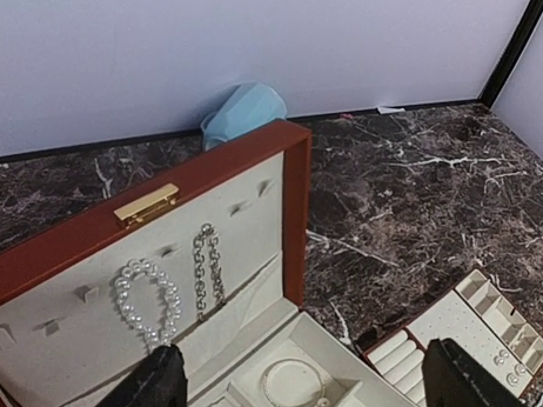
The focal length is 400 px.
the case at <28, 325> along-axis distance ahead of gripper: 4 centimeters
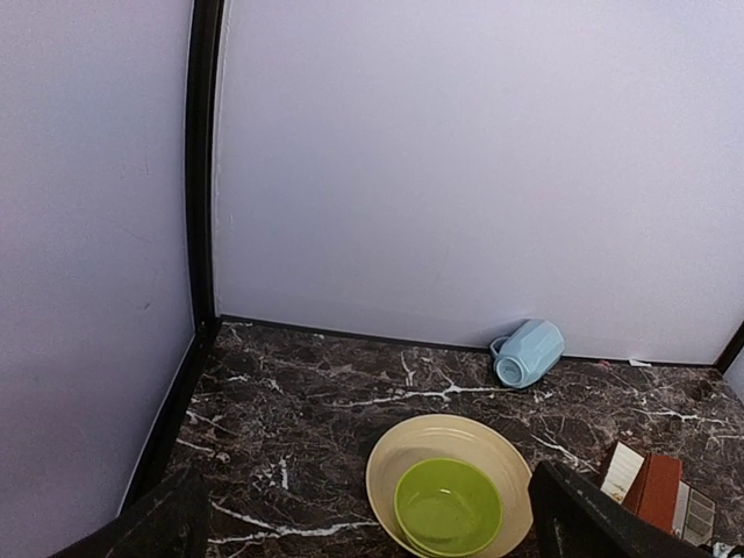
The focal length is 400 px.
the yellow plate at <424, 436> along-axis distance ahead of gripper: 28 centimeters
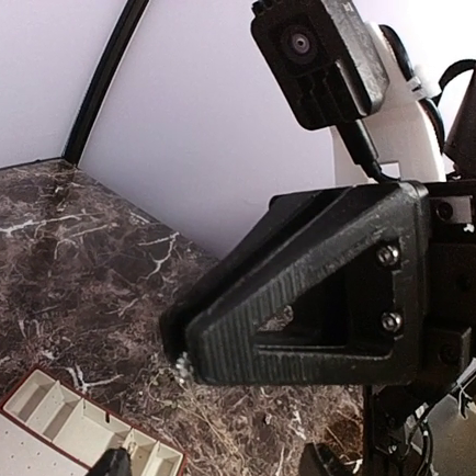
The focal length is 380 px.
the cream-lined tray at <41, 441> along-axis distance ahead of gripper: 11 centimeters
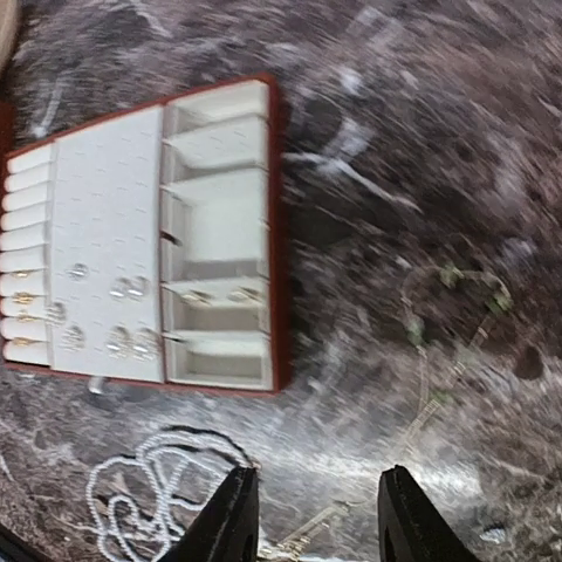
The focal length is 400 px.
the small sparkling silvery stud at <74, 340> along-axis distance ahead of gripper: 10 centimeters
